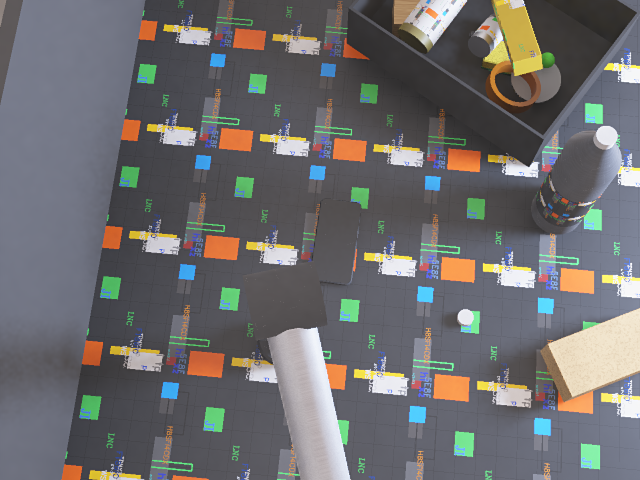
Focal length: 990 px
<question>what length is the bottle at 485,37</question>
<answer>That's around 0.06 meters.</answer>
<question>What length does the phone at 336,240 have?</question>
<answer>I make the phone at 336,240 about 0.15 meters.</answer>
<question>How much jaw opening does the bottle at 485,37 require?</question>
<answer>My estimate is 0.04 meters.</answer>
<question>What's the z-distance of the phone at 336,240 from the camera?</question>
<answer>I'd estimate 1.68 meters.</answer>
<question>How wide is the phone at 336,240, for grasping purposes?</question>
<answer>Close to 0.07 meters.</answer>
